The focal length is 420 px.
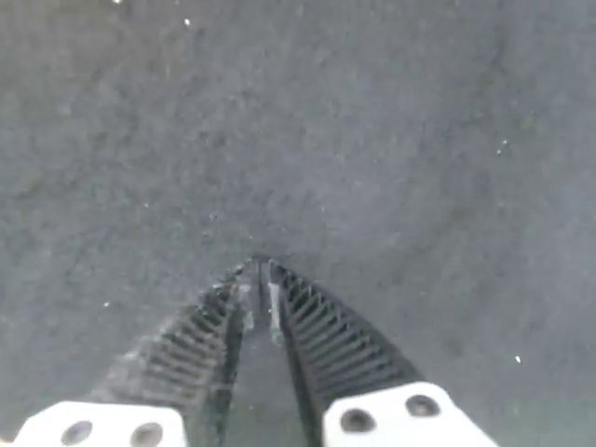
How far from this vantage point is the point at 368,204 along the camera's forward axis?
125 mm

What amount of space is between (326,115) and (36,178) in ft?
0.25

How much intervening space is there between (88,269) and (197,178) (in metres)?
0.04

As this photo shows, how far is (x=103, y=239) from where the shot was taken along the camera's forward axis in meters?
0.11

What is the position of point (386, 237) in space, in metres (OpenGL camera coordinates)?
(0.029, -0.006, -0.129)

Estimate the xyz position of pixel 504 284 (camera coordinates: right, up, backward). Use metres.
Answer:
(0.071, -0.022, -0.143)

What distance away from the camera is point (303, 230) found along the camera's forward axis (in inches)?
4.85

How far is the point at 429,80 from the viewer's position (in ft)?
0.39

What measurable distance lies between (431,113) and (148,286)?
94 mm

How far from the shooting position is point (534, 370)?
156 millimetres

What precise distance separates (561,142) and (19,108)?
152 mm

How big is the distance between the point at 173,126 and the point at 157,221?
0.03 m

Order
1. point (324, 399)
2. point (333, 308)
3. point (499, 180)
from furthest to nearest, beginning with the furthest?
point (499, 180) > point (333, 308) > point (324, 399)

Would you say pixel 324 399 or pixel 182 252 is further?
pixel 182 252

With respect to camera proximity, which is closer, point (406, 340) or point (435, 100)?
point (435, 100)

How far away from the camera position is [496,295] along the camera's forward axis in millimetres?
143

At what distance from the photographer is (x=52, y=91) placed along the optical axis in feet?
0.33

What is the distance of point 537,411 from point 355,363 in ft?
0.38

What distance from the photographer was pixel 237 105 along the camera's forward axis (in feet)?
0.36

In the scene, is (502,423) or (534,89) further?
(502,423)

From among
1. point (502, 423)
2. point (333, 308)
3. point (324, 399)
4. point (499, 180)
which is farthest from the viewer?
point (502, 423)

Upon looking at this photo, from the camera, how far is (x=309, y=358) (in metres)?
0.09

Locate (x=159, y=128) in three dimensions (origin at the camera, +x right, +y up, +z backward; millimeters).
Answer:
(-34, 23, -108)
